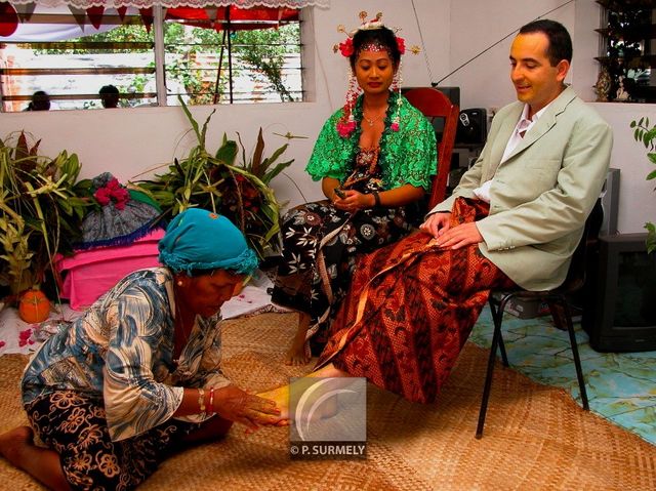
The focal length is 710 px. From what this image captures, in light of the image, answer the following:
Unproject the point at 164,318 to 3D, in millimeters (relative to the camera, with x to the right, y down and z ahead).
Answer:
(-443, 197, 1932)

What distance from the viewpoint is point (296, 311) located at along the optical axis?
3.01m

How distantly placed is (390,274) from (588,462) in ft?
2.78

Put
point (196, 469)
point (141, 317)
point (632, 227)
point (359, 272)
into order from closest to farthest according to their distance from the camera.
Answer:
point (141, 317)
point (196, 469)
point (359, 272)
point (632, 227)

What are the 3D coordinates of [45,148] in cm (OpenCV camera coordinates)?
(-157, -54, 396)

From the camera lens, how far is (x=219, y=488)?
2.10 metres

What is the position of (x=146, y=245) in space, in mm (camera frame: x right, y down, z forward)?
(-966, 0, 3785)

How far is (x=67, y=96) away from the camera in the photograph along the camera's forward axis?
4.16 m

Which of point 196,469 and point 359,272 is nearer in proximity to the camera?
point 196,469

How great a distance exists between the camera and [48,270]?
370cm

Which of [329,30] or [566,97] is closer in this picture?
[566,97]

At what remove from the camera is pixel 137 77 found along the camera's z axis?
428cm

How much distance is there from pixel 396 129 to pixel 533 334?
1.13m

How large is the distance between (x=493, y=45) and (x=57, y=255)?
2.68m

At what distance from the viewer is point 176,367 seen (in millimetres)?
2104

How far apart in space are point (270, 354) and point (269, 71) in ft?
6.99

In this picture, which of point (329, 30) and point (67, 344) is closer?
point (67, 344)

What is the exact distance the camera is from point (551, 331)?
3.29 meters

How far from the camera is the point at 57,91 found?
414 cm

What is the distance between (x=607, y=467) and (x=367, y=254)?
1145mm

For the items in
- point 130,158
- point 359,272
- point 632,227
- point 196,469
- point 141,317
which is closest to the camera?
point 141,317

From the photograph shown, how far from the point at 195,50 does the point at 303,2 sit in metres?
0.73

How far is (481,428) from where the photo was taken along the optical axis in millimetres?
2346
